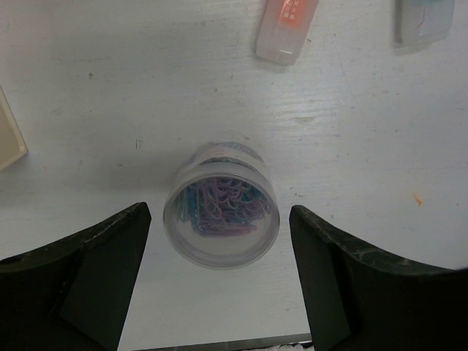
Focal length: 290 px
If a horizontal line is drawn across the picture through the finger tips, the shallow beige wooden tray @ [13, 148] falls above it.
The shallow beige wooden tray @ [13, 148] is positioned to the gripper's left.
